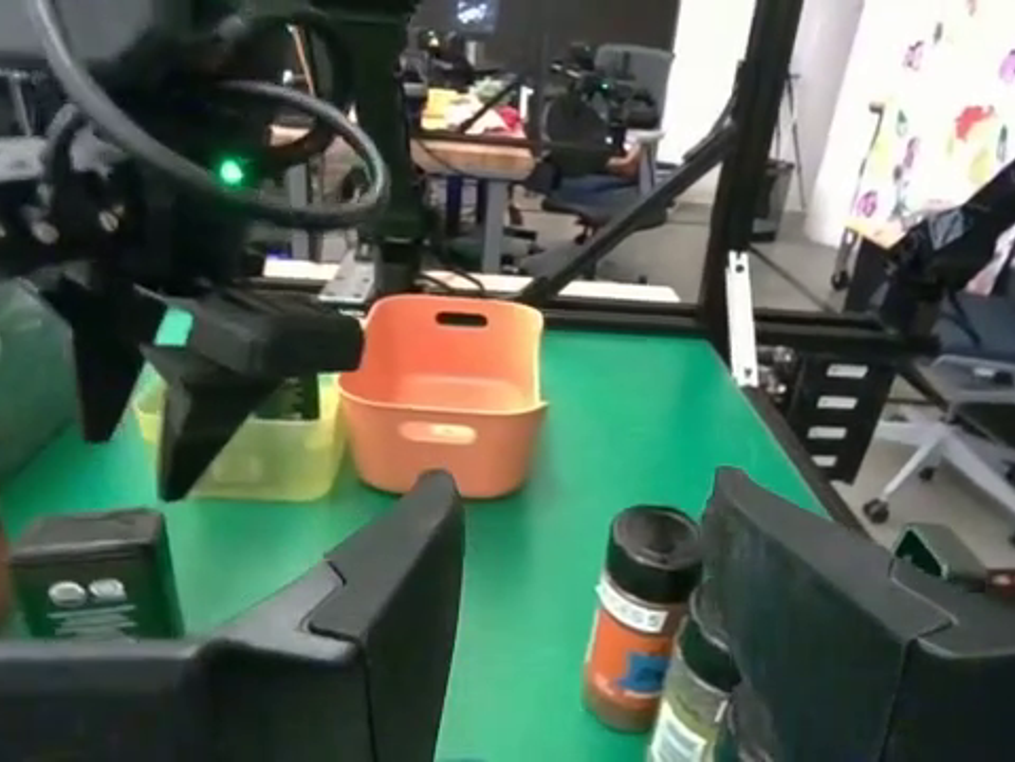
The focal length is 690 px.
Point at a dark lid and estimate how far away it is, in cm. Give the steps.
Pixel: (654, 532)
Endpoints: (654, 506), (654, 602)
Apparent size = 602 - 506 = 96 px
Actual size: about 4.4 cm
Distance from the camera = focal length * actual size / apparent size = 690 * 4.4 / 96 = 31.6 cm
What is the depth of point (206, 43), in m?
0.209
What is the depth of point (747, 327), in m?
0.749
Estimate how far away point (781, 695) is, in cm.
8.0
